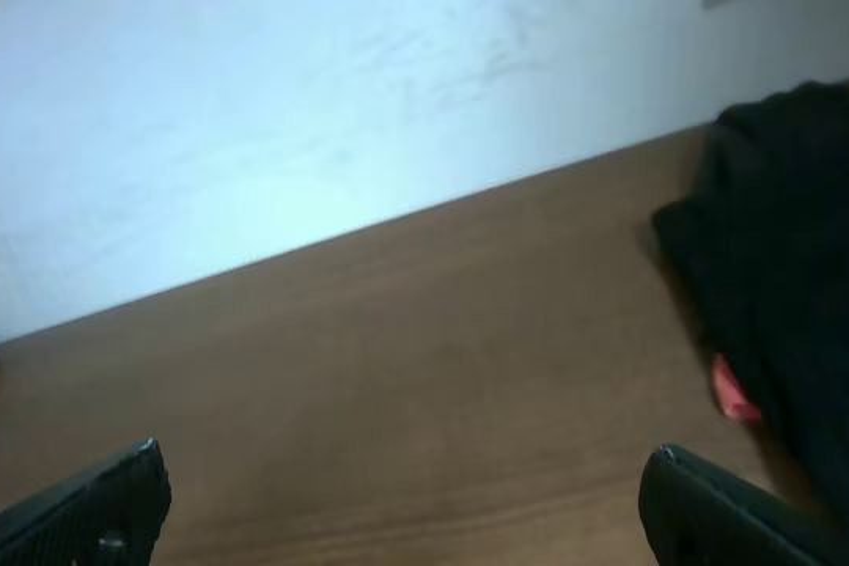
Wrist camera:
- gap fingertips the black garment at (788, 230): 41.4cm
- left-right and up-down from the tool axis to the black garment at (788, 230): right by 28.8cm, down by 5.2cm
